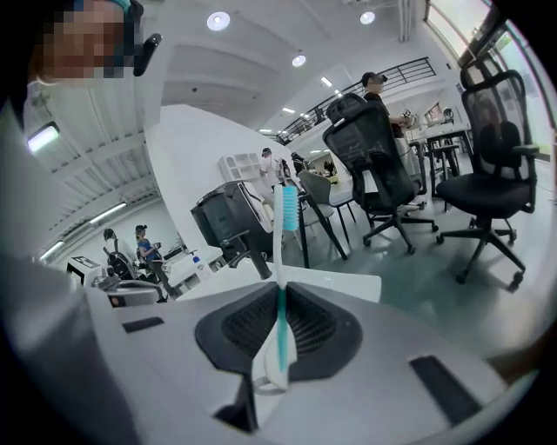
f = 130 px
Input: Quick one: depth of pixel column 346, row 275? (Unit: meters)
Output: The depth is 0.293 meters.
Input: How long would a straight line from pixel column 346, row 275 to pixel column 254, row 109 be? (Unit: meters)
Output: Somewhere around 7.885 meters.
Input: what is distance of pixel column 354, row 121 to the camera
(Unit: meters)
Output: Roughly 0.613 meters from the viewpoint.
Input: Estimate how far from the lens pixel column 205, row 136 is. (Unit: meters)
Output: That's 2.506 meters.
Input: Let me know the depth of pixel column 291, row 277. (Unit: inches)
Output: 14.9 inches or so.
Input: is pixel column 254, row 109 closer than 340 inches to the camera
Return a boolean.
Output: True
